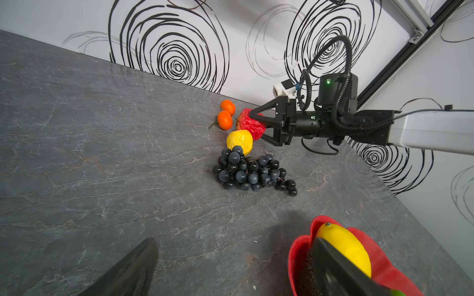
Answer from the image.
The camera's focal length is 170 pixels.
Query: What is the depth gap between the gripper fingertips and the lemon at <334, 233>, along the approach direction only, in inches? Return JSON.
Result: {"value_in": 3.7}
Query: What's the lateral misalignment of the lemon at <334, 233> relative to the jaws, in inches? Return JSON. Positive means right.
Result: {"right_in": 5.5}
